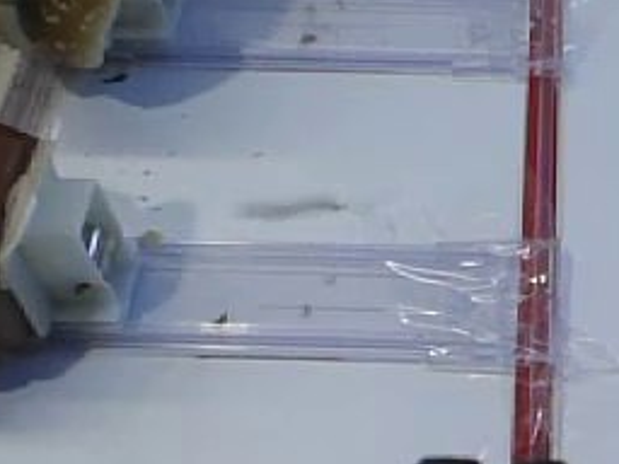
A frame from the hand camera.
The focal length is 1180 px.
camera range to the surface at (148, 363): 337 millimeters
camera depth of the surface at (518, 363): 320 millimeters
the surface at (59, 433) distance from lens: 328 millimeters
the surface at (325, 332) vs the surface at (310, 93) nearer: the surface at (325, 332)
